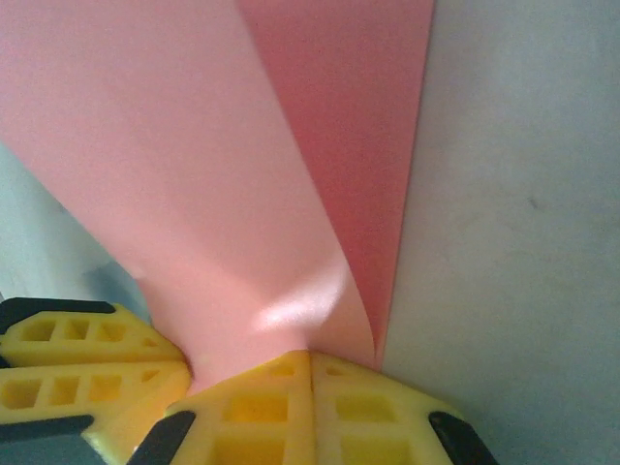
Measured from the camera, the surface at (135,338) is 0.147 m away.
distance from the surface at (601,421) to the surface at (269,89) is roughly 0.072 m
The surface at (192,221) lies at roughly 0.105 m from the camera.
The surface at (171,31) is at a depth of 0.077 m.
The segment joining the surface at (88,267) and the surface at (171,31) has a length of 0.152 m.
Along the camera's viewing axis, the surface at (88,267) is 0.190 m out.
